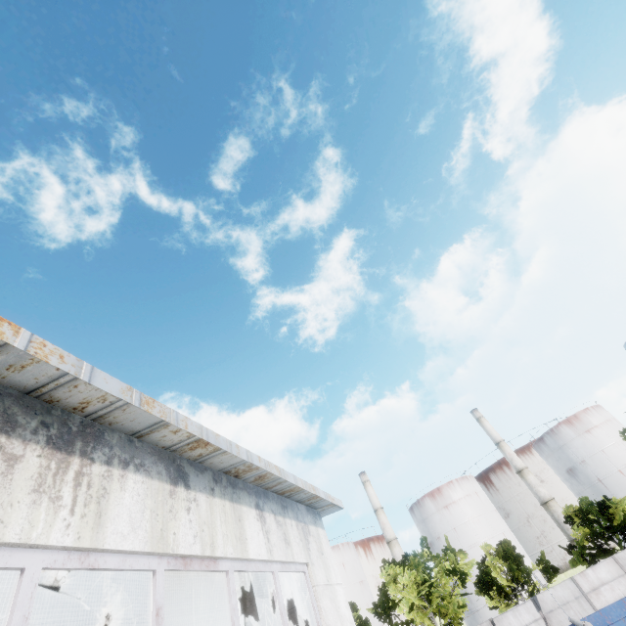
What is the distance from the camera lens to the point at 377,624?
48.2 m

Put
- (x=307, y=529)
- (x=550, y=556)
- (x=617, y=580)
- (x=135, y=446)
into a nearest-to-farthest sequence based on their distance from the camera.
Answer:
1. (x=135, y=446)
2. (x=307, y=529)
3. (x=617, y=580)
4. (x=550, y=556)

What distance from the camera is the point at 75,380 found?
2432 mm

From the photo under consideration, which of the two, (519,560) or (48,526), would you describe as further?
(519,560)

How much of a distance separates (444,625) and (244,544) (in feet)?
108

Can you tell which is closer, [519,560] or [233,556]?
[233,556]

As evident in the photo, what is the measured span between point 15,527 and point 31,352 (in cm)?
108

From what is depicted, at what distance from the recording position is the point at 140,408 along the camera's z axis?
287 cm

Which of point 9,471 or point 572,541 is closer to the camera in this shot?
point 9,471

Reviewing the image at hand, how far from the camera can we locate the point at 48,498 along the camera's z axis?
218cm

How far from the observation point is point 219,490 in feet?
13.1

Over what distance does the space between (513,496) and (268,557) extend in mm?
98684

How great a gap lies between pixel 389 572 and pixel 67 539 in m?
33.1

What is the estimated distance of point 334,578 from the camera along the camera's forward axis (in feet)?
18.9

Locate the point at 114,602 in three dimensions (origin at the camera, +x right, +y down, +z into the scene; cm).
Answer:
(-454, 662, 717)

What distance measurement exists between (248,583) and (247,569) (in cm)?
357

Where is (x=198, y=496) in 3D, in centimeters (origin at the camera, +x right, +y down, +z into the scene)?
(-131, 210, 358)

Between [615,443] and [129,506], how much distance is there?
6678 cm

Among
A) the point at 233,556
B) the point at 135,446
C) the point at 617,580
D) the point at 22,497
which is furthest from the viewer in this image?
the point at 617,580

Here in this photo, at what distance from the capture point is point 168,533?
2945 millimetres

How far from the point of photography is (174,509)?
316 centimetres

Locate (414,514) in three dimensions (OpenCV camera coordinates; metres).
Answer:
(17.36, 34.65, 53.69)

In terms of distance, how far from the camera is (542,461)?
77688 mm
